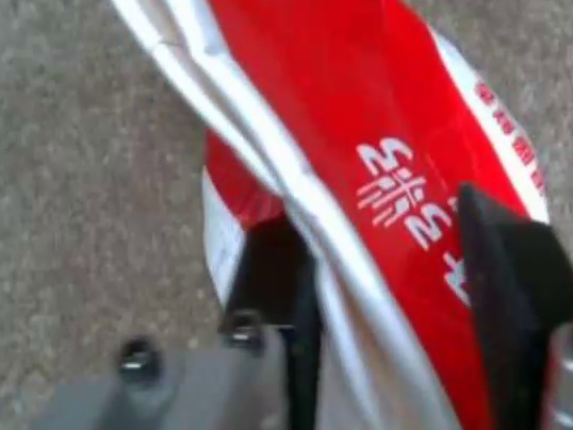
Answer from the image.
The spot at (203, 238) is how far from the spot at (426, 266)?
(1) 10 centimeters (2) 15 centimeters (3) 7 centimeters
=> (3) 7 centimeters
what is distance of the spot at (151, 301) to the camera
(1) 4 centimeters (2) 15 centimeters (3) 8 centimeters (4) 2 centimeters
=> (2) 15 centimeters
Calculate the distance from the spot at (360, 347) to the spot at (342, 23).
(1) 6 centimeters (2) 13 centimeters
=> (1) 6 centimeters
Is the spot at (342, 23) at less than 30 centimeters from the camera?
(1) Yes (2) No
=> (1) Yes
Which of the spot at (203, 238) or the spot at (360, 347) is the shorter distance from the camera?
(1) the spot at (203, 238) (2) the spot at (360, 347)
=> (2) the spot at (360, 347)
Judge whether the spot at (84, 290) lies more than 30 centimeters away from the camera.
(1) Yes (2) No
=> (2) No
How much is the distance from the spot at (151, 301) to the spot at (281, 258)?
(1) 14 centimeters (2) 9 centimeters (3) 23 centimeters (4) 6 centimeters
=> (4) 6 centimeters
Depth of the spot at (281, 258) from the viewer?
(1) 105 centimeters (2) 23 centimeters (3) 50 centimeters (4) 11 centimeters
=> (4) 11 centimeters
